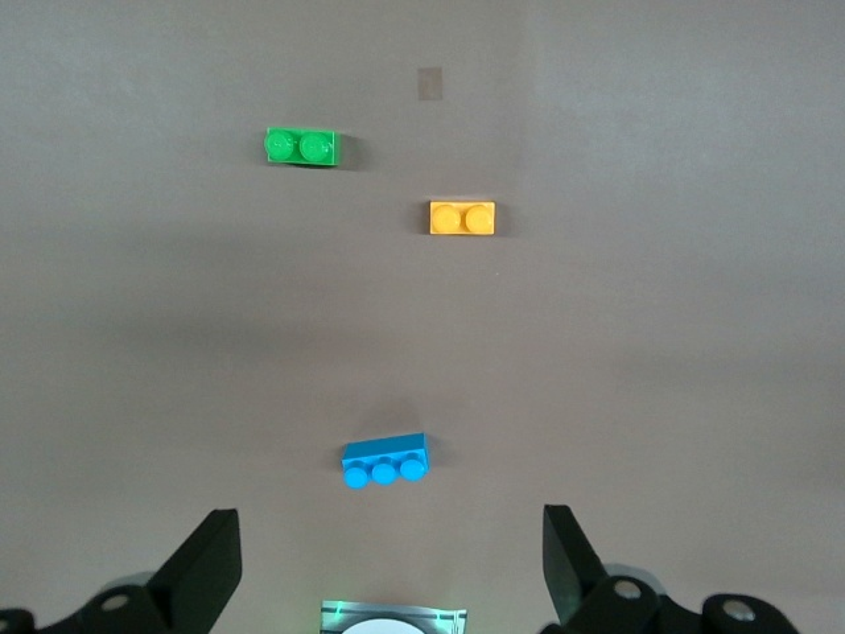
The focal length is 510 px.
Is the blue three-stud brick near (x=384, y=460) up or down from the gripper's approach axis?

In gripper coordinates, the vertical direction toward the blue three-stud brick near (x=384, y=460) is down.

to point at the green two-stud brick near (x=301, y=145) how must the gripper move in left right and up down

Translate 10.4 cm left and 19.6 cm up.

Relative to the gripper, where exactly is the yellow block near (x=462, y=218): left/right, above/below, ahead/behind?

Looks like 4.5 cm right, 13.4 cm up and 34.8 cm forward.

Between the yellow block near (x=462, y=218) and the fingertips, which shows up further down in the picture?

In the picture, the fingertips appear further down.

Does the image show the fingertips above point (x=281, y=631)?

Yes.

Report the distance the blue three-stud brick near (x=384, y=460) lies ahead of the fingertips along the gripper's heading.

Looks like 40.3 cm.

